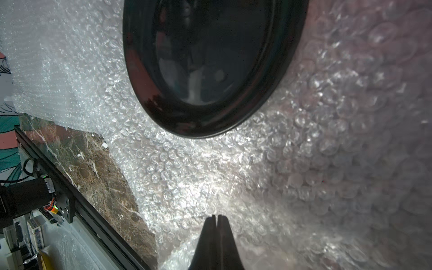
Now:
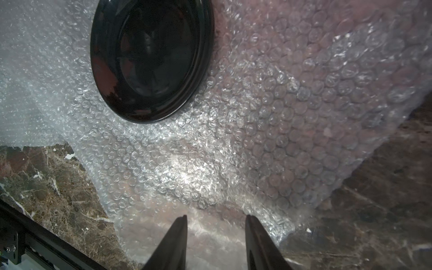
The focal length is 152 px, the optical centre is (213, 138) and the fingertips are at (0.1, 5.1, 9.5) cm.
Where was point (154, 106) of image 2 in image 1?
[197, 120]
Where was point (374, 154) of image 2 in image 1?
out of view
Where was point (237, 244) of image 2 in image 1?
out of view
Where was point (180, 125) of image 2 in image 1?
[225, 143]
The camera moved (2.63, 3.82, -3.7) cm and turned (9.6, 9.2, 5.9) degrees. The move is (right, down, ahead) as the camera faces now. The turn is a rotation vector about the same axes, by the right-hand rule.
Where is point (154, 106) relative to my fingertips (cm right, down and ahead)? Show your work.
Match in image 1: (197, 120)
Lens distortion: small
Corrected for the turn = (197, 120) rotated by (-9.6, -9.2, -5.9) degrees = (171, 148)
Shift in y = 148 - 106 = 42 px
Pixels from centre = 148 - 138 = 10 px
Depth = (focal length * move down - pixels from centre * move ahead) / shift = (152 * 3.82 - 10 * (-3.7)) / 42 = (580.64 - (-37)) / 42 = 617.64 / 42 = 14.7 cm
Right of the camera ~ -5.7 cm
Down from the camera ~ -2.9 cm
From the fingertips = (right, down, depth) - fingertips = (-5.7, -2.9, 14.7) - (0.1, 5.1, 9.5) = (-5.8, -8.0, 5.2) cm
Between the fingers? no
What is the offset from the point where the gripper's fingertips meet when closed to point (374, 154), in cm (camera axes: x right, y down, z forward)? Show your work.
Match in image 1: out of view, so can't triangulate
Estimated depth ~ 11.2 cm
Right of the camera = (x - centre x) * depth / focal length = (374 - 213) * 11.2 / 152 = 11.9 cm
Down from the camera = (y - centre y) * depth / focal length = (154 - 138) * 11.2 / 152 = 1.2 cm
From the fingertips = (right, down, depth) - fingertips = (11.9, 1.2, 11.2) - (0.1, 5.1, 9.5) = (11.8, -3.9, 1.7) cm
Between the fingers? no
